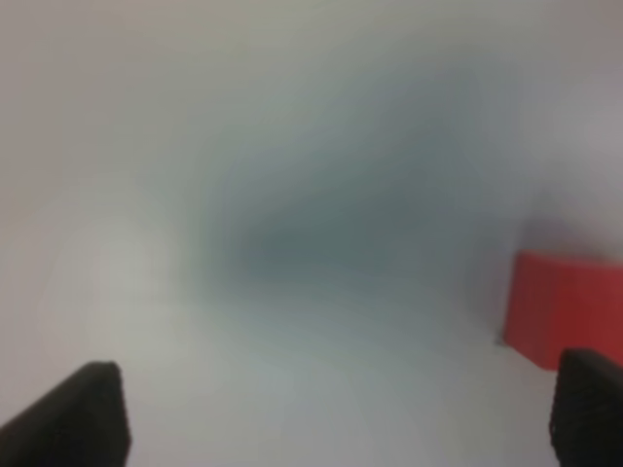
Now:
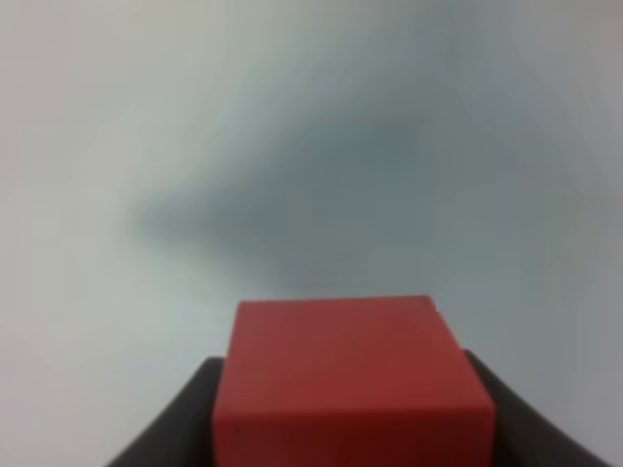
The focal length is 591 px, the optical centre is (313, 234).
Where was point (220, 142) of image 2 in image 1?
[520, 206]
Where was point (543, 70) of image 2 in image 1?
out of view
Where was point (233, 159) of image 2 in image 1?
[525, 219]
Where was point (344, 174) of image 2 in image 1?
[596, 244]
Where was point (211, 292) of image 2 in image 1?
[485, 310]
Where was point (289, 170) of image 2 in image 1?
[560, 234]
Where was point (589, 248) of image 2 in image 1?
out of view
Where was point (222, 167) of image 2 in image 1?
[516, 223]
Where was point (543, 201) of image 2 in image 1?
out of view
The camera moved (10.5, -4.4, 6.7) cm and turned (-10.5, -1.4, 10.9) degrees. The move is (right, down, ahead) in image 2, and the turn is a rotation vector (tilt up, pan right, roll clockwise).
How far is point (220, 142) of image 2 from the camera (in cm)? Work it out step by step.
Match in image 1: (520, 206)
Lens distortion: small
Without the rotation = (520, 206) rotated by (10.5, 1.4, -10.9) degrees = (523, 53)
Shift in x = 523 - 220 = 303 px
Pixels from centre = 523 - 313 = 210 px
Depth = (focal length * move right - pixels from centre * move ahead) / shift = (591 * 10.5 - 210 * 6.7) / 303 = (6205.5 - 1407) / 303 = 4798.5 / 303 = 15.8 cm
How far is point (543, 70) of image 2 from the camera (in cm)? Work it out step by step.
Match in image 1: out of view, so can't triangulate
Depth by eye ~ 16.0 cm
